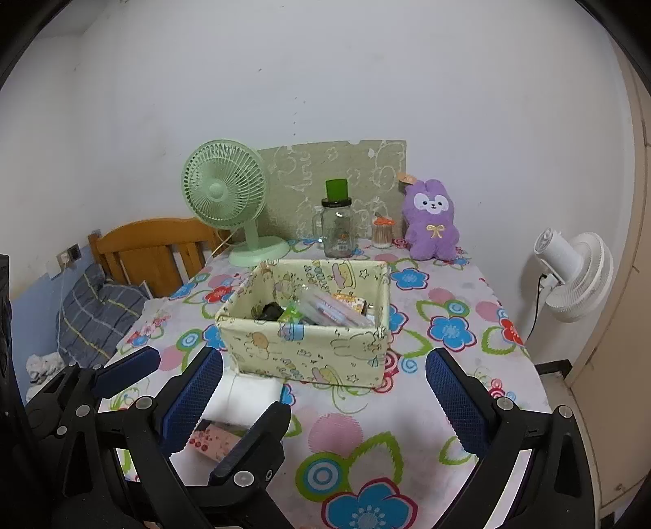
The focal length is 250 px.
### Okay, the surface at (195, 106) versus the surface at (239, 335): which one's closer to the camera? Tell me briefly.
The closer one is the surface at (239, 335).

### How far is the surface at (462, 466) from where the picture was taken? Tell me briefly.
It's 6.7 inches away.

### How much distance lies between the surface at (236, 278) and the surface at (239, 335), point to point? Tell me briefly.
It's about 12.9 inches.

### Find the distance between the surface at (164, 396) and the camera. Tell me briefly.
2.7 inches from the camera.

### Determine the distance from the surface at (164, 396) to the surface at (195, 106). Tell me briefly.
Looks like 34.0 inches.

### please estimate depth for the surface at (324, 112)
Tell me briefly.
Close to 22.3 inches.

### the depth at the surface at (236, 278)? Tell me briefly.
The camera is 22.4 inches from the surface at (236, 278).

### How far back from the lens is the surface at (248, 213)? Tell me briefly.
Approximately 21.2 inches.

